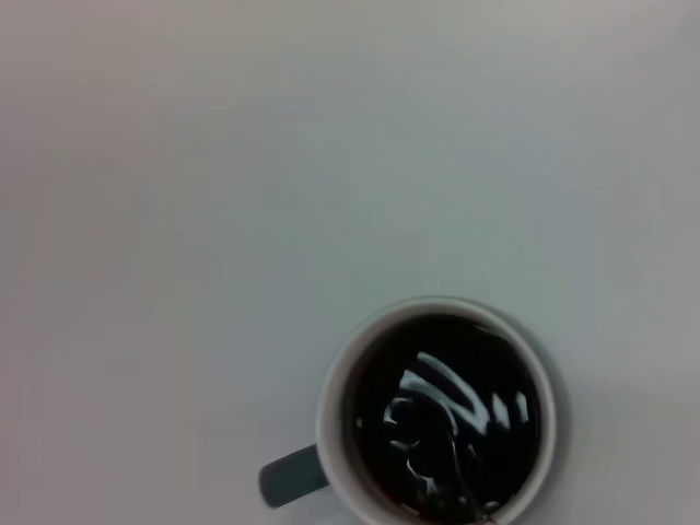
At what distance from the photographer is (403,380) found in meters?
0.246

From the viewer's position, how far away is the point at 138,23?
390mm

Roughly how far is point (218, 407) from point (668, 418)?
8.01 inches

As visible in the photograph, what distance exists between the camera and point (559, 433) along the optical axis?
286mm

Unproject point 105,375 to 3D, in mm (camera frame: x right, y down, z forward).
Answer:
(-124, 58, 352)

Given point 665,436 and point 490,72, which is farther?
point 490,72

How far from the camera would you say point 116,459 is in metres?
0.341

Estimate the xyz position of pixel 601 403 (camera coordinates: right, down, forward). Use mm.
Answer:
(109, 58, 285)

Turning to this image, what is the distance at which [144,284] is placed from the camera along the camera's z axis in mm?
356

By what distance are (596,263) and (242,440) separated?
0.606ft

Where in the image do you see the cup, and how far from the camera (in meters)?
(331,428), 0.232 meters

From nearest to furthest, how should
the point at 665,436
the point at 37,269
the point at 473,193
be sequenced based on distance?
the point at 665,436 → the point at 473,193 → the point at 37,269

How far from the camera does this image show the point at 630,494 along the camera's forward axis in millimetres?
274

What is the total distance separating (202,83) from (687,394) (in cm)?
28.3

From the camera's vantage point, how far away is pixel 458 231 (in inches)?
12.42

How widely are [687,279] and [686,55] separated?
102 millimetres

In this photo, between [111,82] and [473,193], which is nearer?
[473,193]

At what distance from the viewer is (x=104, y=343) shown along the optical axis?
1.168ft
